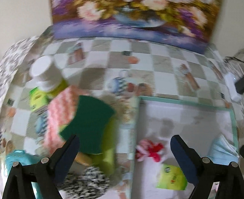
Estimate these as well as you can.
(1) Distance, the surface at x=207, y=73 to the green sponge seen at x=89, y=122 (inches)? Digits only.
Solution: 15.4
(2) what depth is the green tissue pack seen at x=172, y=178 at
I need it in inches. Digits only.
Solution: 6.3
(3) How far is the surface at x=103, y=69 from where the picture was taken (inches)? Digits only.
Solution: 11.5
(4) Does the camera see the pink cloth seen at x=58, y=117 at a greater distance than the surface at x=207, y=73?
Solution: Nope
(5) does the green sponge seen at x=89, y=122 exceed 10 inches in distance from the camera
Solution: Nope
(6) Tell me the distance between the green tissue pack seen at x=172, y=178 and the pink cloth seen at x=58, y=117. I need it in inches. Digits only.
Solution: 9.6
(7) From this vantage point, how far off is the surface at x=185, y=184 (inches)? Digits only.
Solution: 6.0
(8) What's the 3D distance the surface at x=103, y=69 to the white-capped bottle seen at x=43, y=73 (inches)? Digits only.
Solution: 6.3
